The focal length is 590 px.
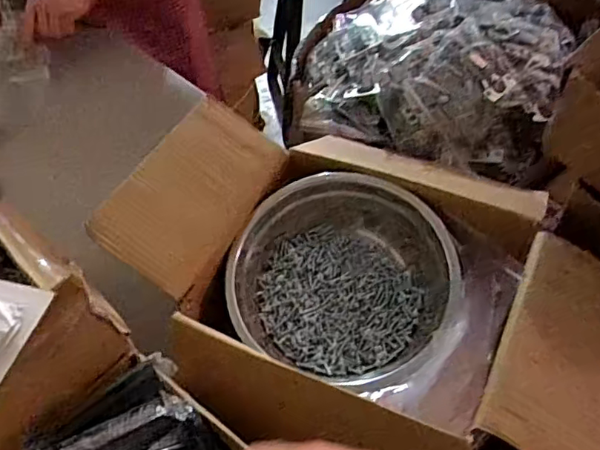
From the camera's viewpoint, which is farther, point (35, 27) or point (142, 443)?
point (35, 27)

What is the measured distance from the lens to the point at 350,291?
0.691 metres

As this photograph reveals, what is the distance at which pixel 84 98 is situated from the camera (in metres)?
1.008

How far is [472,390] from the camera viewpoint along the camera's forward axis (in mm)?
588

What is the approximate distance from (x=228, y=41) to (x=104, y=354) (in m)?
1.513

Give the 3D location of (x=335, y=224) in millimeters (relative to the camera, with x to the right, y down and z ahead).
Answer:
(44, -1, 732)

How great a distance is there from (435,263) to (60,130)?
682 millimetres

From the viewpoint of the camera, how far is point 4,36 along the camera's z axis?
102.2 cm

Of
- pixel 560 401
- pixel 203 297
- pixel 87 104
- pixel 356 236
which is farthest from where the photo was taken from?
pixel 87 104

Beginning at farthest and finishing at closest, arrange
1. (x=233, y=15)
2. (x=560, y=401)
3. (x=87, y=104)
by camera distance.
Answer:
(x=233, y=15)
(x=87, y=104)
(x=560, y=401)

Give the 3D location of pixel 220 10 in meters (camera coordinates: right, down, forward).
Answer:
(-0.243, -0.659, 1.803)

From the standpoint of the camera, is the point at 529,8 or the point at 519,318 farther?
the point at 529,8

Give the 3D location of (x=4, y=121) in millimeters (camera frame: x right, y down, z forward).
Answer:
(-501, -174, 983)

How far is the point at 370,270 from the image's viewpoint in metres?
0.712

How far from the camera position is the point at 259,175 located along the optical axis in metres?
0.676

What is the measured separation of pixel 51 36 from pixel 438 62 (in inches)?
26.25

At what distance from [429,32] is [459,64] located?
0.078 meters

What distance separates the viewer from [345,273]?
0.704m

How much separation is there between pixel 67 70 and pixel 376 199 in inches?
24.98

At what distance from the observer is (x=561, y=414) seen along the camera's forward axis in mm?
512

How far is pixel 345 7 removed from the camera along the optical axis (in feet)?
3.465

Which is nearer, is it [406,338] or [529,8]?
[406,338]

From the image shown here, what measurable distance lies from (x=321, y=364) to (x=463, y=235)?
20.9 cm
